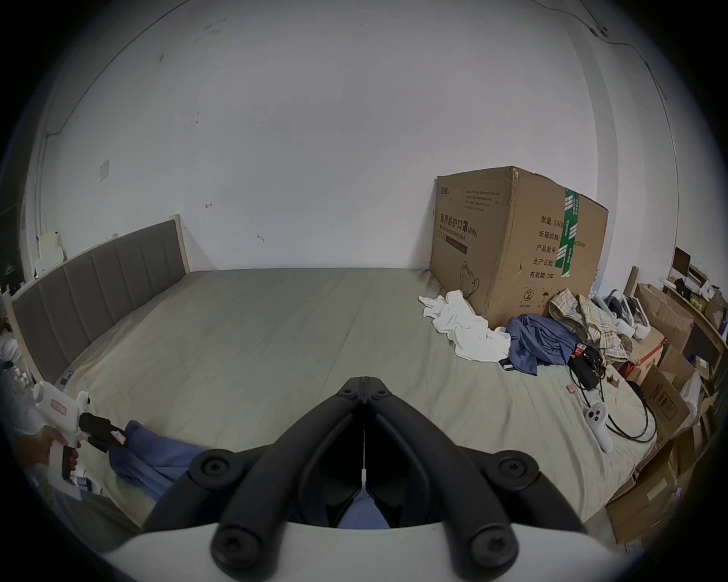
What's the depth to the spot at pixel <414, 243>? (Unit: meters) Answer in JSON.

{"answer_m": 1.098}

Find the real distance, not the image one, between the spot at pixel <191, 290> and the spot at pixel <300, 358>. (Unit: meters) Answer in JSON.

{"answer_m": 0.787}

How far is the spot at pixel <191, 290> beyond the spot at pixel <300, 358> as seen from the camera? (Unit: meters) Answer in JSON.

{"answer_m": 0.339}

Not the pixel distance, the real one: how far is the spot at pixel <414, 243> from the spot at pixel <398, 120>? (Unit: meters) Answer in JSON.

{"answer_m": 0.645}

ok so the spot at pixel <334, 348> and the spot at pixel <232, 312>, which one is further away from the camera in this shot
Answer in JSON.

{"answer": "spot at pixel <232, 312>"}

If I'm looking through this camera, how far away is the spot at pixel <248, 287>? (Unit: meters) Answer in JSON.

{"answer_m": 0.878}

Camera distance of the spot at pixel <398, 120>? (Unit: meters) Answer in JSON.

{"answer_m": 0.821}

